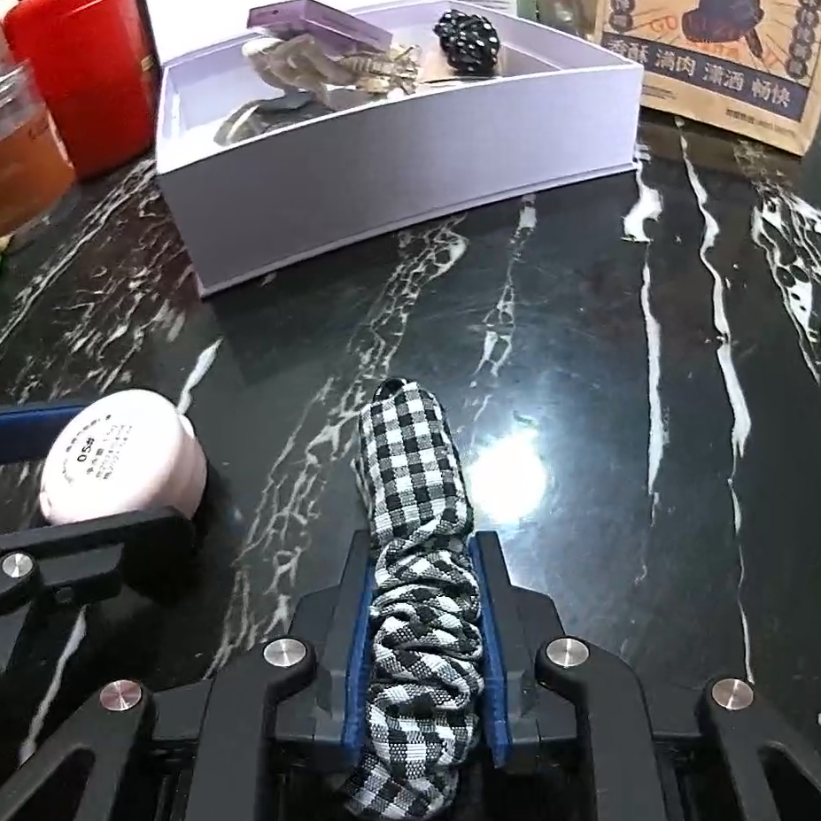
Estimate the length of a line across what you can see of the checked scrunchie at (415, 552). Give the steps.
Actual size ≈ 2.0 cm
Opposite edges: (370, 601), (480, 604)
Apparent size = √((480 - 370)² + (604 - 601)²) = 110 px
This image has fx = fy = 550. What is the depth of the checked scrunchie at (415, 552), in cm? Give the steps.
Depth = focal length × actual size / apparent size = 550 × 2.0 / 110 = 10.0 cm
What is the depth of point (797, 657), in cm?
10.6
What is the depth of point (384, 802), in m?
0.076
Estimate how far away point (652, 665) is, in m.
0.113
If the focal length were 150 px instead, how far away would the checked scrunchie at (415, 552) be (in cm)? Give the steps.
Depth = focal length × actual size / apparent size = 150 × 2.0 / 110 = 2.7 cm
